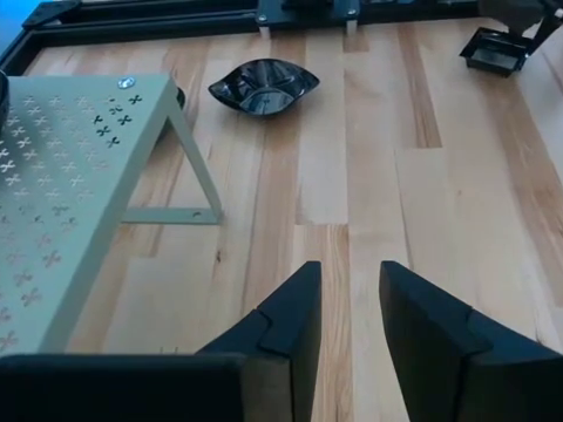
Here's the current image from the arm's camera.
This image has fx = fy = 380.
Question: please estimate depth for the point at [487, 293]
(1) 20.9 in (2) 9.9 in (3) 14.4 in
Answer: 2

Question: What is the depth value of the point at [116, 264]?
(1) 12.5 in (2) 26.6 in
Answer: 1

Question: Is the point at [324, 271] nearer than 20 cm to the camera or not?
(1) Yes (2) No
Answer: 2

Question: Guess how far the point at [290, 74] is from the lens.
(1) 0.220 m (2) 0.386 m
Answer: 2

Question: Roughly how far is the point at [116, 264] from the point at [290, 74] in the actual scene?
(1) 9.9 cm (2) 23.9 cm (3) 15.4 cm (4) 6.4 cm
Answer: 2

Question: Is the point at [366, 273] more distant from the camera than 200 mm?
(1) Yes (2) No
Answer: 1

